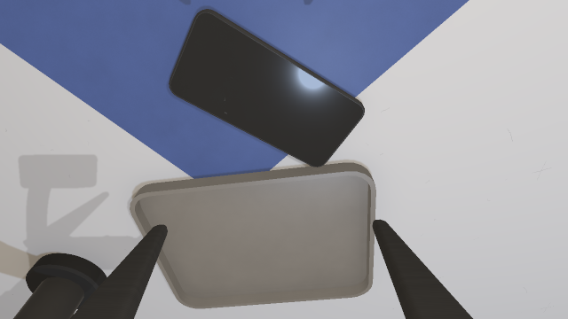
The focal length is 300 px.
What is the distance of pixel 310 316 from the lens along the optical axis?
1.461 feet

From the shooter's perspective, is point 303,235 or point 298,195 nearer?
point 298,195

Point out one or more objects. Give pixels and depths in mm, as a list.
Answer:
- tray (264, 235): 352 mm
- phone (262, 90): 253 mm

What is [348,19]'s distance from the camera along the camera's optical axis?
23.1 cm

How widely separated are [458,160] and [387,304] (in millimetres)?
243

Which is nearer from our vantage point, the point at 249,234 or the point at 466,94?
the point at 466,94

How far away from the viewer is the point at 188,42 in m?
0.233

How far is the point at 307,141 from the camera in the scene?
27.9 cm

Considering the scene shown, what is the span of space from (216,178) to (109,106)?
11.6cm

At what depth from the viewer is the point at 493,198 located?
325 millimetres

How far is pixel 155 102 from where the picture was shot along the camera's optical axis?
26.8cm

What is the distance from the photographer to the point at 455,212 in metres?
0.336

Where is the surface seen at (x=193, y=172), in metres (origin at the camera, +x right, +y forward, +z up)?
(-0.093, 0.308, -0.013)

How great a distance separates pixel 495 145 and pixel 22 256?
1.821ft

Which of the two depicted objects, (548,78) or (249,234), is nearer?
(548,78)

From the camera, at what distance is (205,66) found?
0.243 m

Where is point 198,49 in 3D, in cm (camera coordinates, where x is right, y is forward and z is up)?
(-6.7, 23.6, 8.6)

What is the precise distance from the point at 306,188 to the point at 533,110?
21.9 centimetres
